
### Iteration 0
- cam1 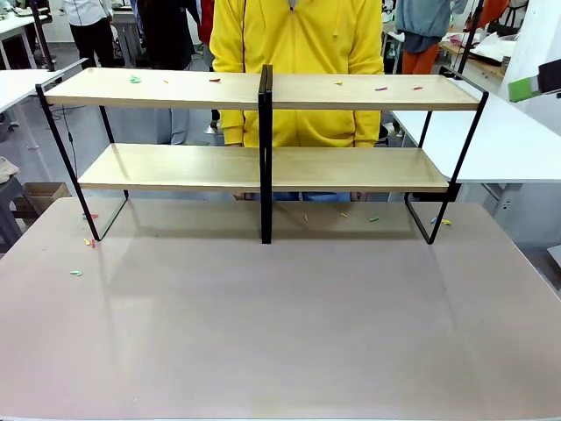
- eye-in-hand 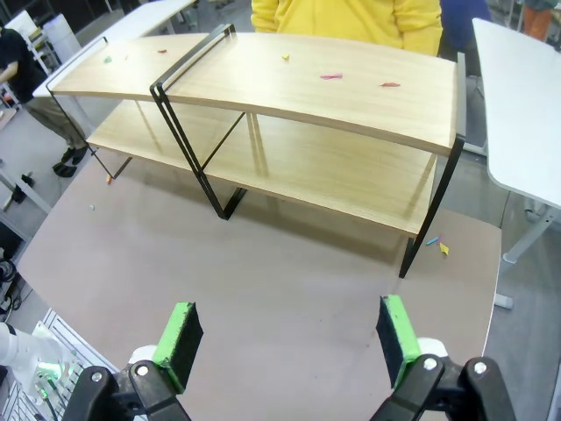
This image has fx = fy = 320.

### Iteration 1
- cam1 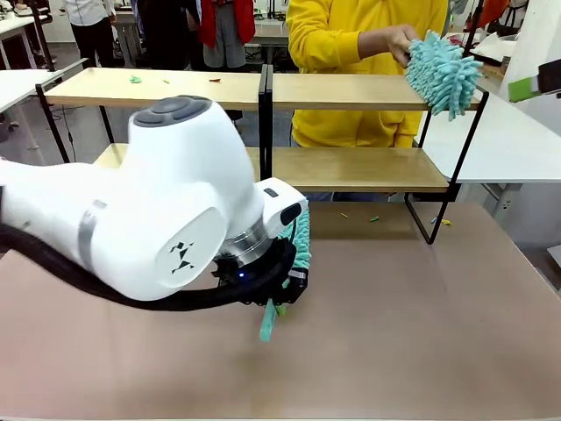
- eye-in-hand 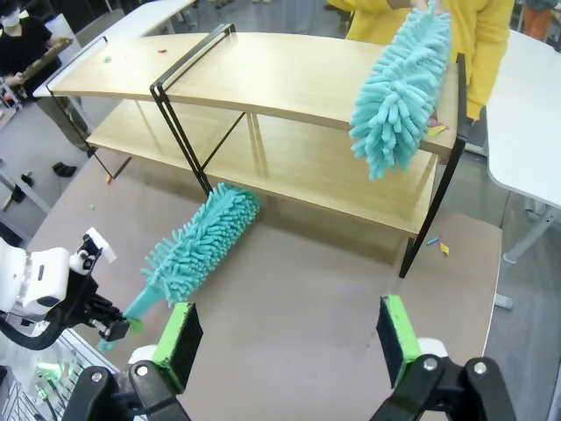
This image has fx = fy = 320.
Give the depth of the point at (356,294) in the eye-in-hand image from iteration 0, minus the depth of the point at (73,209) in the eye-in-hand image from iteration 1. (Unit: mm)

-230

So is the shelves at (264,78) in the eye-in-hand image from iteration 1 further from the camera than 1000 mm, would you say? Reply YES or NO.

NO

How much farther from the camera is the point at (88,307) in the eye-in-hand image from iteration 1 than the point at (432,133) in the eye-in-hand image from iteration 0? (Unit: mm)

71

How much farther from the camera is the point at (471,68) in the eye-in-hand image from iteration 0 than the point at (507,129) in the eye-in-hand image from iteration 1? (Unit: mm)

643

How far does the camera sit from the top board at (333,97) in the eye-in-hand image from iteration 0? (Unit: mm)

353

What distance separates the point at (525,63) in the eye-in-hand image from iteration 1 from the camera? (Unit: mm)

859

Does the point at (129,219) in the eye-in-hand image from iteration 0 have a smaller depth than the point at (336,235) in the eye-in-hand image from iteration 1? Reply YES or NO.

NO

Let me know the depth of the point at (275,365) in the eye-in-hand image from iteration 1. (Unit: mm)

505

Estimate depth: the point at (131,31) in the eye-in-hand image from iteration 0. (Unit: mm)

1349

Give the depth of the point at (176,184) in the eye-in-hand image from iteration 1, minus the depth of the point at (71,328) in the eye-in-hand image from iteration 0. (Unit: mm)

183

